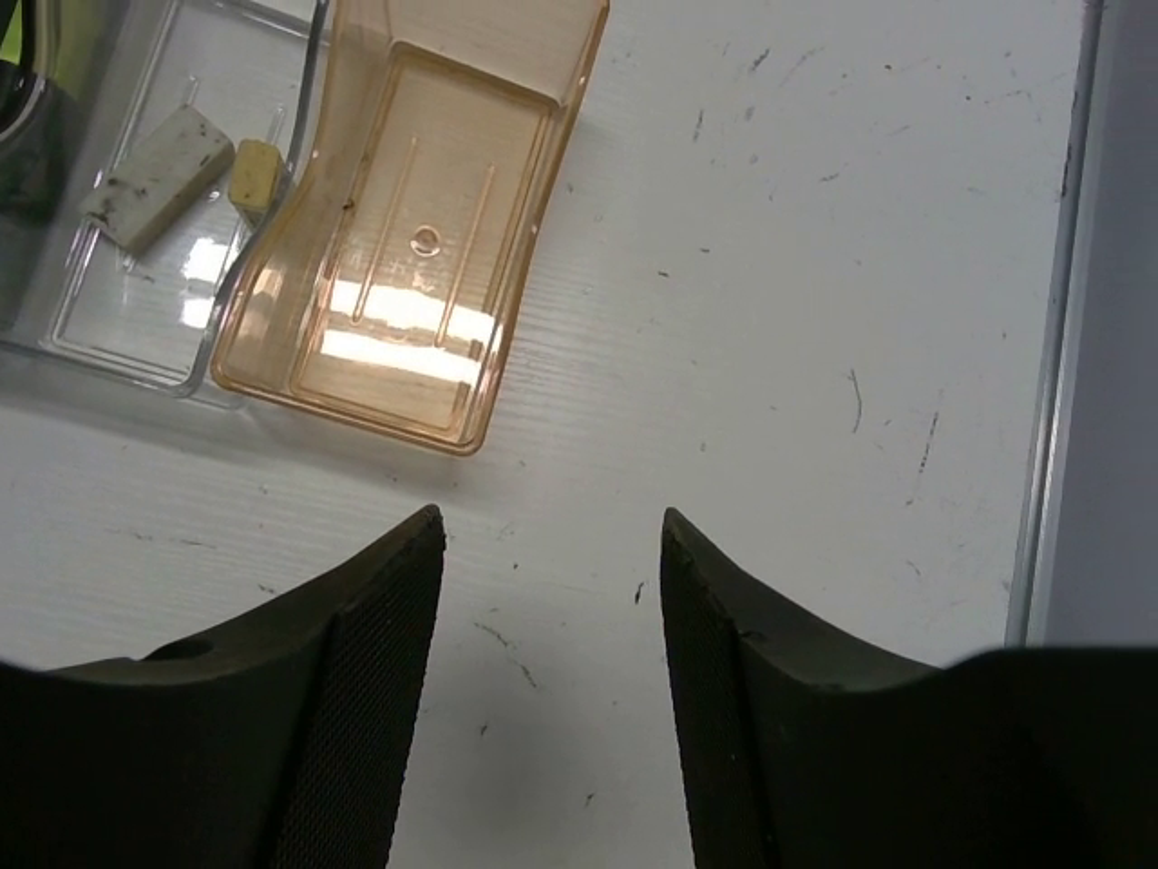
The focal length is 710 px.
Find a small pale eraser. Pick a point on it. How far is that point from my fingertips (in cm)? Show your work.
Where the fingertips would meet: at (549, 524), depth ≈ 14.9 cm
Small pale eraser: at (170, 167), depth ≈ 24.9 cm
Forward = object depth − fingertip depth = 24.9 − 14.9 = 10.0 cm
Right of the fingertips ≈ -13.9 cm
Down from the fingertips ≈ -11.5 cm
Distance = √(forward² + right² + down²) = √(10.0² + (-13.9)² + (-11.5)²) = 20.6 cm
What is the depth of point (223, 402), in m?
0.259
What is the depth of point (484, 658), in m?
0.272
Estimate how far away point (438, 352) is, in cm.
27.6
